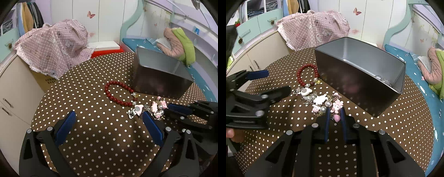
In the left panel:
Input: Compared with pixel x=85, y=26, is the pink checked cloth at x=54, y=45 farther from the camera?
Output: No.
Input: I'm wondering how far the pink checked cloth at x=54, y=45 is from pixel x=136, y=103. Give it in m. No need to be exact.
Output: Approx. 0.66 m.
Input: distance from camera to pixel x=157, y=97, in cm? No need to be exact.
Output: Approx. 16 cm.
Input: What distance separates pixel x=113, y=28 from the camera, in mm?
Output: Approx. 1127 mm.
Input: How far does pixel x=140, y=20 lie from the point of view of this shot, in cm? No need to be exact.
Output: Approx. 104 cm.
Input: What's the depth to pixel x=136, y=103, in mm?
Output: Approx. 158 mm.
